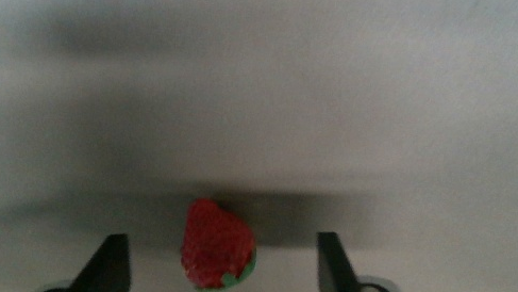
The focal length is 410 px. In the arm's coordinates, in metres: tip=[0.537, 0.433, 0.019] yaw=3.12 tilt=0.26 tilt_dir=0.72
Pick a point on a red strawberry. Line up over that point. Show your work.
Red strawberry: at (218, 249)
Where the gripper would land: (223, 247)
Error right in the image ≈ -0.002 m
Error up in the image ≈ 0.000 m
Image right, in the arm's axes = (cos(yaw), sin(yaw)) = (cos(3.12), sin(3.12)) = (-1.000, 0.022)
Image up, in the arm's axes = (-sin(yaw), cos(yaw)) = (-0.022, -1.000)
Move = error right × image right + error up × image up = -0.002 × (-1.000, 0.022) + 0.000 × (-0.022, -1.000) = (0.002, 0.000) m
Goal = tip + move = (0.537, 0.433) + (0.002, 0.000) = (0.539, 0.433) m
Length of the move = √(0.002² + 0.000²) = 0.002 m
Lined up to begin with (within 0.02 m)? 0.002 < 0.02, so yes
